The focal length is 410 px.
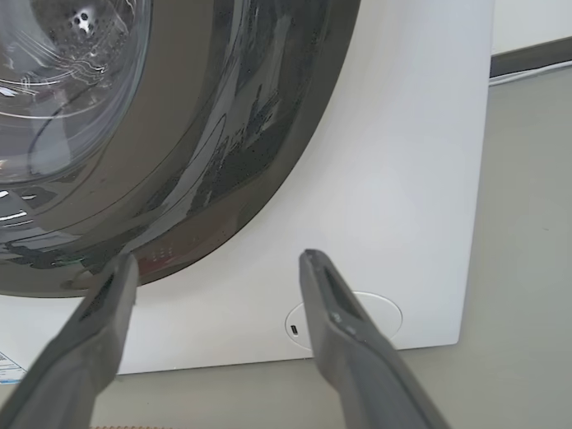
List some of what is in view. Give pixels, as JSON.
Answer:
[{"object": "washing machine", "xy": [409, 146]}]

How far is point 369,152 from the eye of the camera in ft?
0.854

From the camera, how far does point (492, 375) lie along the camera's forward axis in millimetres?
432

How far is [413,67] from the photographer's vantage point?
21.9cm

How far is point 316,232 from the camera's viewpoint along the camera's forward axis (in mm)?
312
